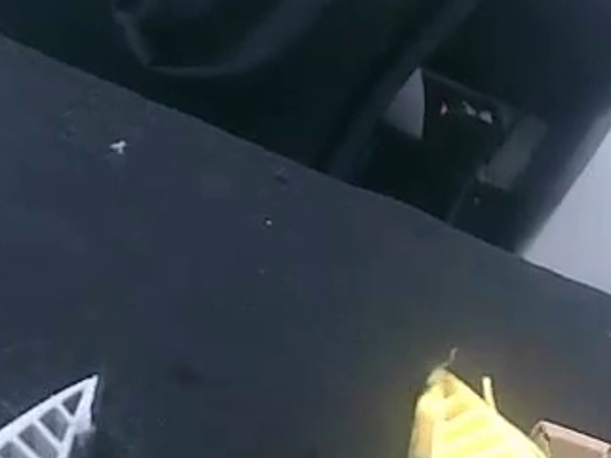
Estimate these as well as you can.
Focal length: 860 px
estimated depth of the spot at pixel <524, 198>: 207.8 cm
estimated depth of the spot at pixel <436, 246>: 44.8 cm
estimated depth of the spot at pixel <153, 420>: 27.9 cm
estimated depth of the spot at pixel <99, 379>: 28.6 cm
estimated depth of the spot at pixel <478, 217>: 212.4 cm
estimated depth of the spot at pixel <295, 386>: 32.1 cm
